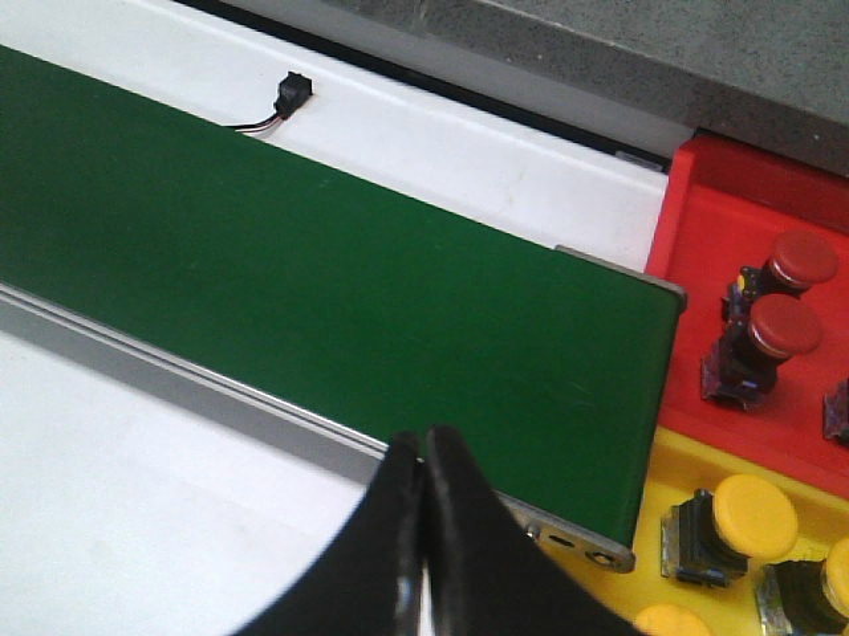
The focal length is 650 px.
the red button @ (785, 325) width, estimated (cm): 3.7
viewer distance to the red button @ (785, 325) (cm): 35.5
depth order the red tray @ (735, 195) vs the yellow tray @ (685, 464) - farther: red tray
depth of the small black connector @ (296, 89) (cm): 51.4
